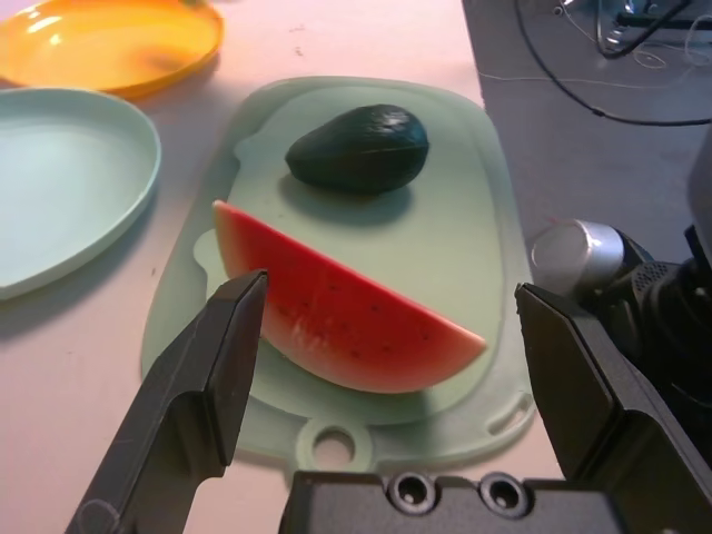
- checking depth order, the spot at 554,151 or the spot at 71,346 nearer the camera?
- the spot at 71,346
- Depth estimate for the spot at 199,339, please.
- 9.0 centimeters
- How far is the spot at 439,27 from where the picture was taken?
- 44.7 centimeters
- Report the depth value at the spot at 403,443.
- 18.1 centimeters
